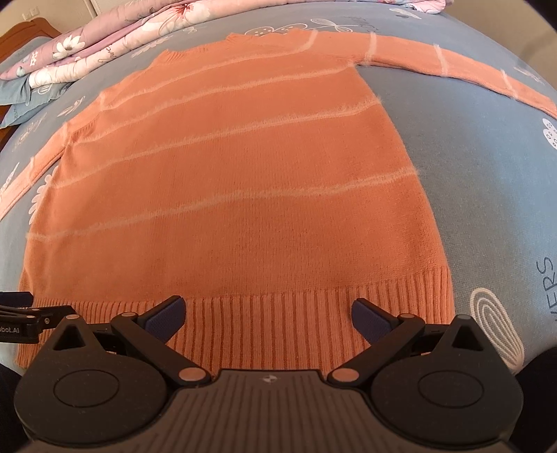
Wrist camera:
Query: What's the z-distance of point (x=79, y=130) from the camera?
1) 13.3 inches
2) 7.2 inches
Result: 1) 13.3 inches
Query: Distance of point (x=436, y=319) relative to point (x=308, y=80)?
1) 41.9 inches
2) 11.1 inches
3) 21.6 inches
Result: 2) 11.1 inches
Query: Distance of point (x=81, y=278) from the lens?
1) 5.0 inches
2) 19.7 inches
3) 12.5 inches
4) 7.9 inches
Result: 4) 7.9 inches
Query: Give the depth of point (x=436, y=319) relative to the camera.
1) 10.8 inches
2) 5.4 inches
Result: 2) 5.4 inches
